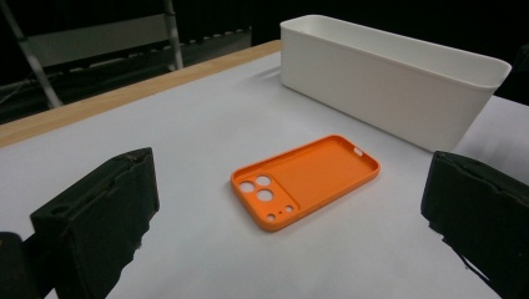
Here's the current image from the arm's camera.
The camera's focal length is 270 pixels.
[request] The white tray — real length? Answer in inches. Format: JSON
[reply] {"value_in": 10.0}
